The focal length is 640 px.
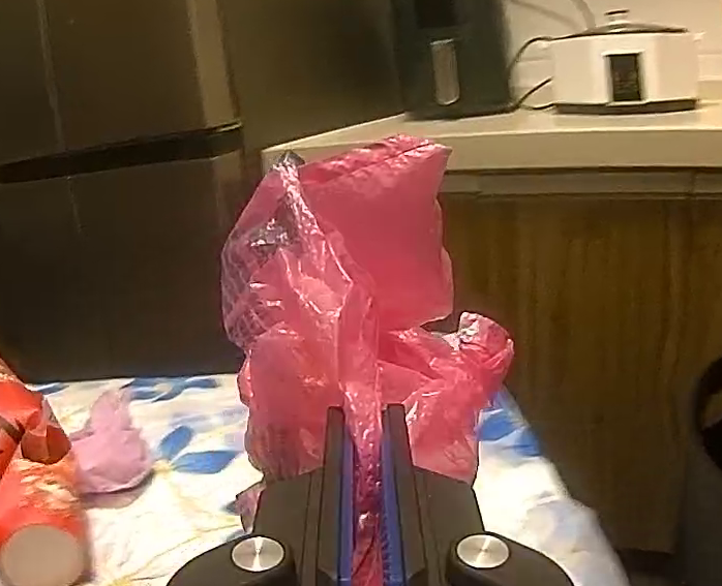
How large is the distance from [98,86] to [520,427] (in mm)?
885

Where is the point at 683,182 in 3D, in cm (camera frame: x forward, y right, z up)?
(75.1, 42.1, 14.2)

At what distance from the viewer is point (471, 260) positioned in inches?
36.62

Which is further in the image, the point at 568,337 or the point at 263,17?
the point at 263,17

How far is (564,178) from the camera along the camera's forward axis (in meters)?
0.826

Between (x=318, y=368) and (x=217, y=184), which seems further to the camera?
(x=217, y=184)

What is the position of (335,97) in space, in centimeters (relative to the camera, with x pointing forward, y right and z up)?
(119.5, -4.9, 37.7)

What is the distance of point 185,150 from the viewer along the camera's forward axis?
936 mm

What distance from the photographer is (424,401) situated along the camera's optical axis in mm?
132

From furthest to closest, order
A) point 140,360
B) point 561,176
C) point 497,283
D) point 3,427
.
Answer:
1. point 140,360
2. point 497,283
3. point 561,176
4. point 3,427

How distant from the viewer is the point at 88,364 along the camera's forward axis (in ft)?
4.110

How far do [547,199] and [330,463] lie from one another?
0.803 m

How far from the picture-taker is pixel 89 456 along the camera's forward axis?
38.8 centimetres

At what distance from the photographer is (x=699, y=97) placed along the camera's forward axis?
107.8cm

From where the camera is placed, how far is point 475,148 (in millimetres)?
857

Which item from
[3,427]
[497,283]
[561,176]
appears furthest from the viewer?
[497,283]

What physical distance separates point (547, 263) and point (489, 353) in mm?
769

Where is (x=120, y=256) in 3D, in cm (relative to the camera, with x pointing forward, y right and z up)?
(108.2, -42.8, 6.3)

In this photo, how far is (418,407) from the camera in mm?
130

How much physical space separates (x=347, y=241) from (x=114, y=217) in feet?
3.323

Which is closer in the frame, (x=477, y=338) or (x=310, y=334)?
(x=310, y=334)

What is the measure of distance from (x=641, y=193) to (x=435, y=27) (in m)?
0.565

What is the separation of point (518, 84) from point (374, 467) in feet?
4.187
